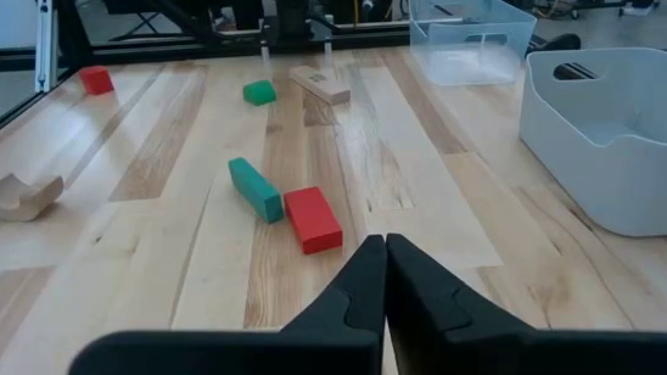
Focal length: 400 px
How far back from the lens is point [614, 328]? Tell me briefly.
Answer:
About 22.4 cm from the camera.
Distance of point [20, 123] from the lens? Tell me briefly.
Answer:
Around 49.1 cm.
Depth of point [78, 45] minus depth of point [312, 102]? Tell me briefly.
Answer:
13.6 cm farther.
